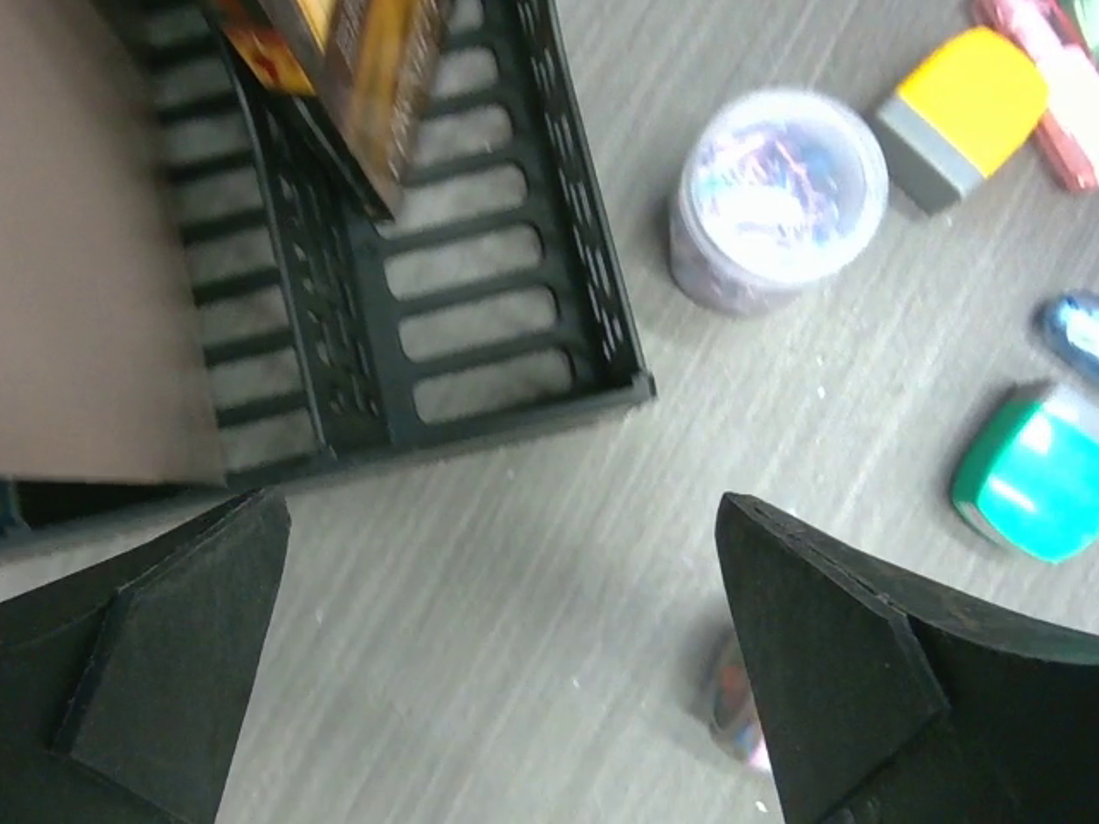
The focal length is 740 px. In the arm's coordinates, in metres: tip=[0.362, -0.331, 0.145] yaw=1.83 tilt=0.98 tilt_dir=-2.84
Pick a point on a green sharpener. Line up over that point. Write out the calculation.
Green sharpener: pixel (1055, 464)
Spot straight below the gripper: (525, 501)
Error right in the picture ≈ 0.176 m
Error up in the picture ≈ 0.011 m
Picture right, in the arm's axes = (cos(yaw), sin(yaw)) = (cos(1.83), sin(1.83)) = (-0.256, 0.967)
Picture up, in the arm's axes = (-sin(yaw), cos(yaw)) = (-0.967, -0.256)
Move = error right * picture right + error up * picture up = 0.176 * (-0.256, 0.967) + 0.011 * (-0.967, -0.256) = (-0.056, 0.167) m
New position = tip + move = (0.362, -0.331) + (-0.056, 0.167) = (0.306, -0.164) m
Distance to move = sqrt((-0.056)^2 + 0.167^2) = 0.176 m
Lined up before the move (within 0.02 m)? 0.176 >= 0.02, so no
